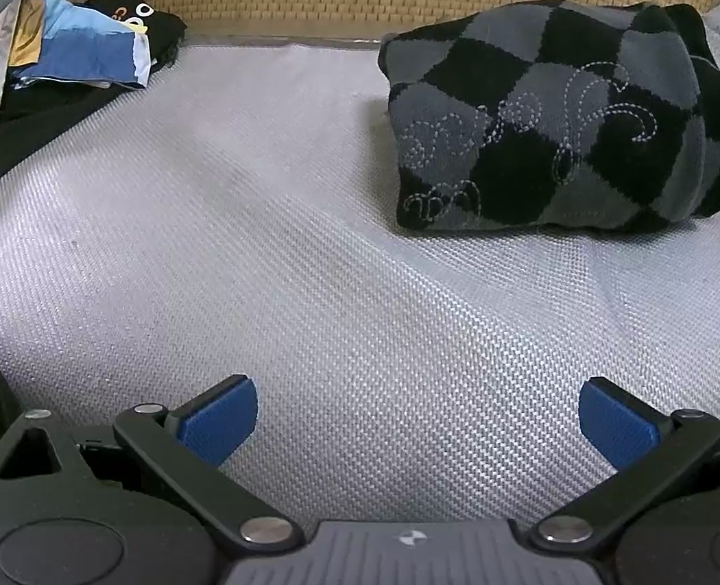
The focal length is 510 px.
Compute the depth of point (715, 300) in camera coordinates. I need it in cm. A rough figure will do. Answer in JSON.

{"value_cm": 31}

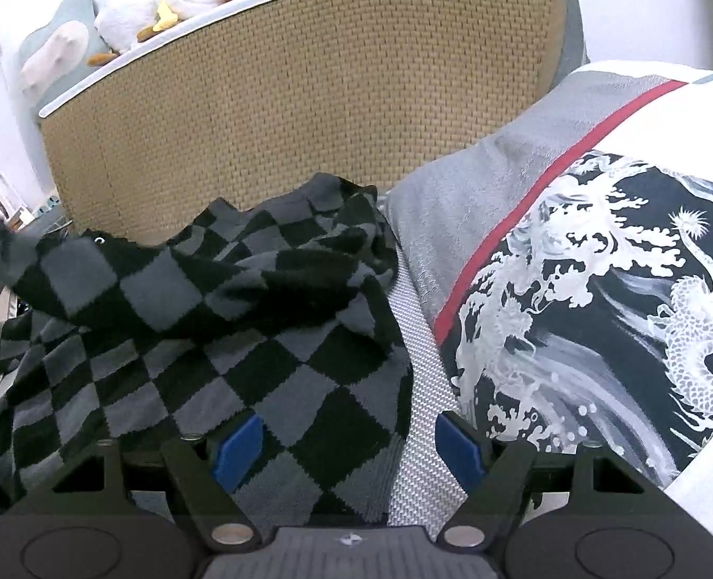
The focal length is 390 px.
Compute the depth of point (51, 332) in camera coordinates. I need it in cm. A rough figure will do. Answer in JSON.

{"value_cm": 49}

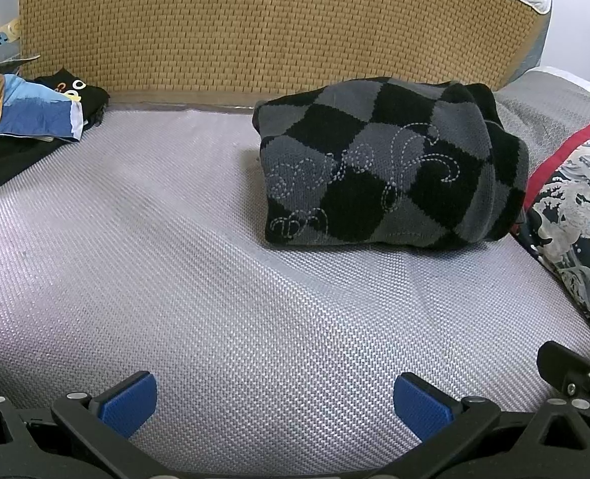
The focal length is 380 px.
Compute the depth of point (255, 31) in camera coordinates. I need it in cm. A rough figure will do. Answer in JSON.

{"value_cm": 64}

